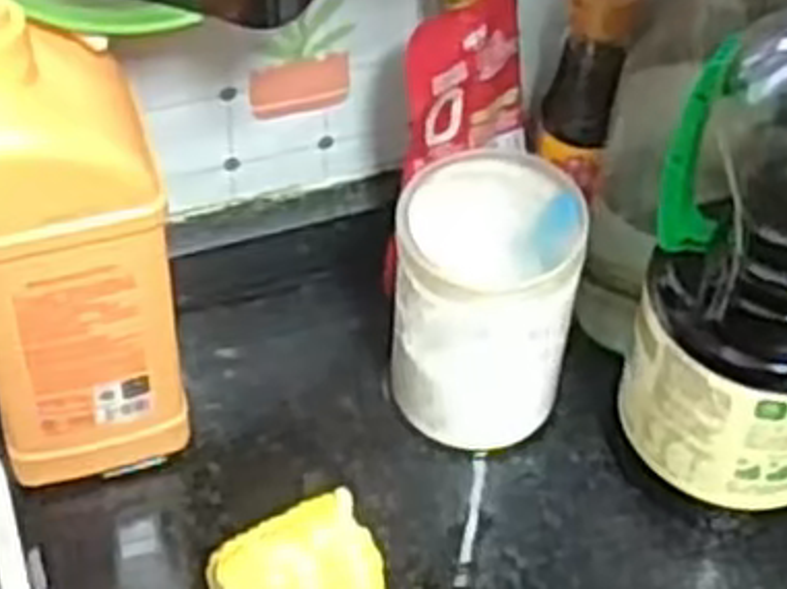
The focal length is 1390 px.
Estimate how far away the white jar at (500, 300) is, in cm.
65.8
